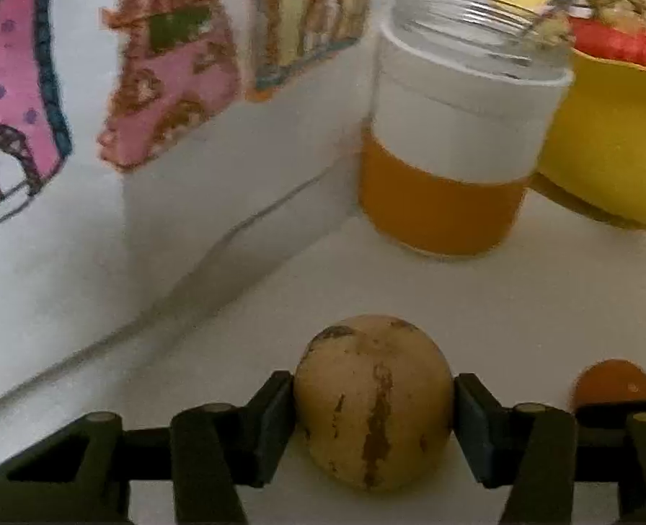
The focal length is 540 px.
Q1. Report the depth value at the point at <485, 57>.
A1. Roughly 186 mm from the viewpoint.

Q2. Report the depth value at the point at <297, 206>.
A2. Roughly 224 mm from the viewpoint.

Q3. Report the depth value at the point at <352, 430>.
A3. Roughly 133 mm from the viewpoint.

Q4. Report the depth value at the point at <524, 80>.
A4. Roughly 182 mm from the viewpoint.

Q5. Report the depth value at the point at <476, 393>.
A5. Roughly 129 mm from the viewpoint.

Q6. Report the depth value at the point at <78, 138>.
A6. Roughly 109 mm from the viewpoint.

